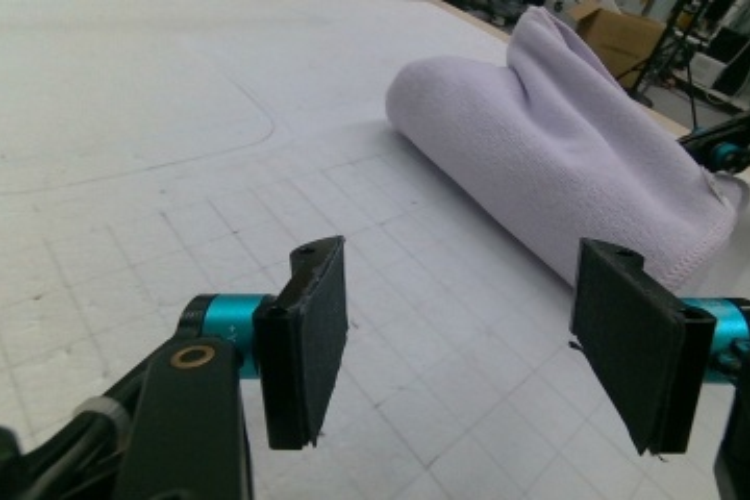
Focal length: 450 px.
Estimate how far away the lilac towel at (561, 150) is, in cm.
23.5
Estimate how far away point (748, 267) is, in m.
0.268
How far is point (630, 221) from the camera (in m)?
0.196
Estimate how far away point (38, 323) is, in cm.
13.9
